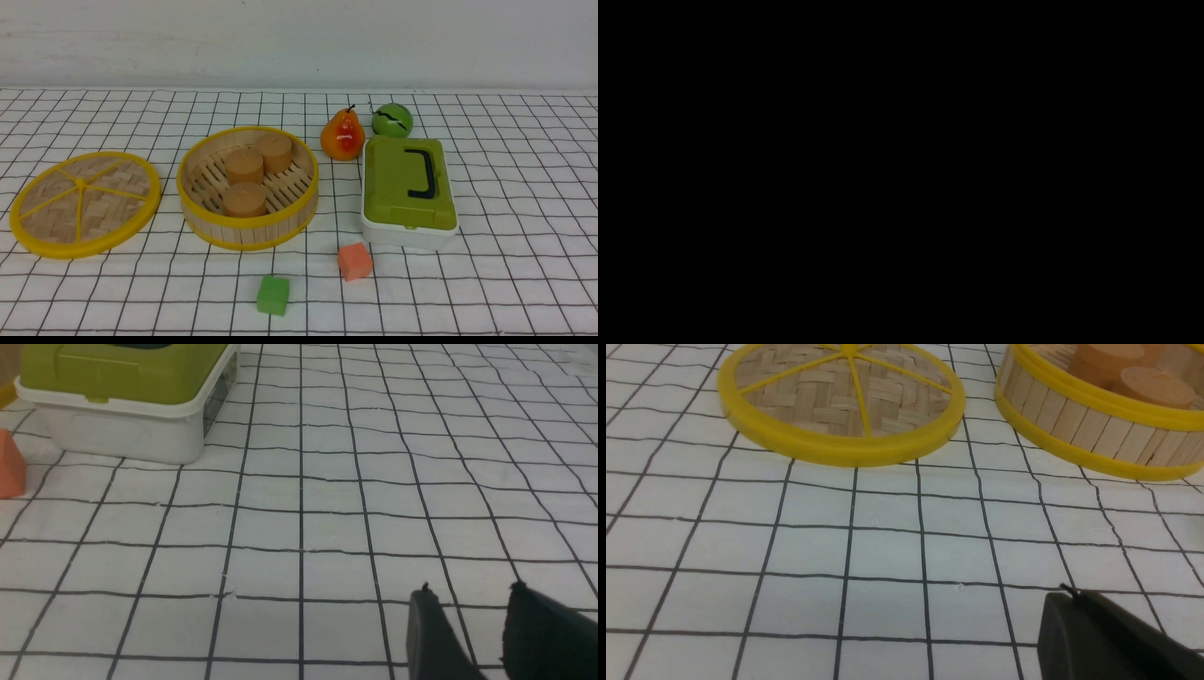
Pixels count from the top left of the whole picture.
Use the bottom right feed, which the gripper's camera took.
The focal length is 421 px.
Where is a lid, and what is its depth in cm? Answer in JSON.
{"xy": [840, 405], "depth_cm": 35.5}
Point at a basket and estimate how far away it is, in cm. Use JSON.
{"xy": [1092, 433], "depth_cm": 36.0}
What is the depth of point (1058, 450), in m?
0.384
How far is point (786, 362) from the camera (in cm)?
37.6
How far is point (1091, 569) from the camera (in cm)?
29.7
